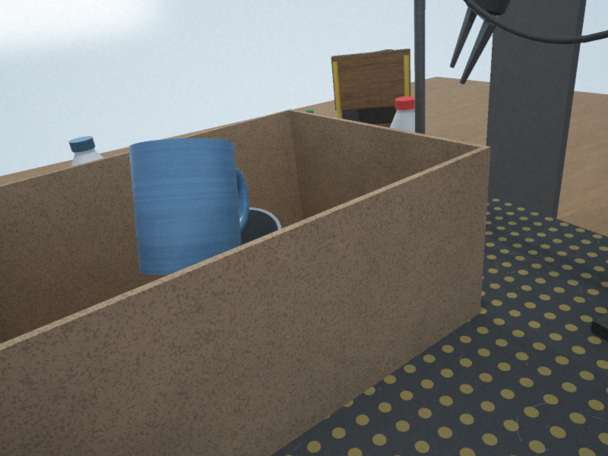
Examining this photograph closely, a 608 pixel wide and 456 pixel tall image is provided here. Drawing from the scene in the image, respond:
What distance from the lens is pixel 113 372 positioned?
0.818 feet

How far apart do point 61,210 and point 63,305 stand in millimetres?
109

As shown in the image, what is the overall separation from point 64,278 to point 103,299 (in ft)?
0.169

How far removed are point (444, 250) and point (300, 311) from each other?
14.9cm

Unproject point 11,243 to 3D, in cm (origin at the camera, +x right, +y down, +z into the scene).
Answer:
(-29.3, 1.6, 46.7)

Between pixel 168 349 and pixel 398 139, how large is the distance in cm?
30.7

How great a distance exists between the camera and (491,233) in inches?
23.73

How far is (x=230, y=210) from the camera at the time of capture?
35.6 cm

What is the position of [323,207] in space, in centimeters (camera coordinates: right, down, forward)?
(2.6, -2.7, 62.3)

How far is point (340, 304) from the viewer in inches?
13.33

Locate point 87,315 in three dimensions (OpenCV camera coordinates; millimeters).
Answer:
(-107, 44, 232)

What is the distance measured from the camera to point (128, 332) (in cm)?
24.7

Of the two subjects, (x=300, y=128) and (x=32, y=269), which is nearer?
(x=32, y=269)

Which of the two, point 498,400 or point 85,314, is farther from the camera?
point 498,400

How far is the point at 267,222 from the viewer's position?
0.456 m

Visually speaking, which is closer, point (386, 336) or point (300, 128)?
point (386, 336)

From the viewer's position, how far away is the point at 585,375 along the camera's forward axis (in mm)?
378

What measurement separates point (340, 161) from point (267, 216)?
0.494 feet

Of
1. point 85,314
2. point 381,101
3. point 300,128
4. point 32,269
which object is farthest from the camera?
point 381,101

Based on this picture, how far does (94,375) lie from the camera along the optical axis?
0.799ft

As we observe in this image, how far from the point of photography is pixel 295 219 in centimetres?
67.1

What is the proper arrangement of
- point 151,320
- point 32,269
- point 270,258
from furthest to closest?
point 32,269 → point 270,258 → point 151,320

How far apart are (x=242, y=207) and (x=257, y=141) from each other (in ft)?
0.629
